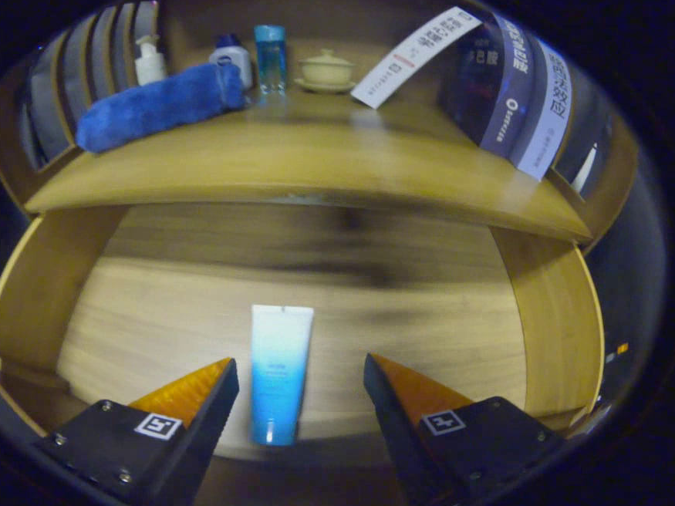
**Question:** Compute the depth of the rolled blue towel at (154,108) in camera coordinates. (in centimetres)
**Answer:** Approximately 13.6 centimetres.

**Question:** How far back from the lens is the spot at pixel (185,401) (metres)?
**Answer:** Looks like 0.073 metres.

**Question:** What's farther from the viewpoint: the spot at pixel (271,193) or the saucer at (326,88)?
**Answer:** The saucer at (326,88) sits farther back.

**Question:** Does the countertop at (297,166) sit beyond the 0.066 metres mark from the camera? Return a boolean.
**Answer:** true

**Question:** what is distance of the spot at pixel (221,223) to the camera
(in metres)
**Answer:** Maybe 0.256 metres.

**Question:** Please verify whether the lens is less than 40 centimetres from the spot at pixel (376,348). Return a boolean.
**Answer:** true

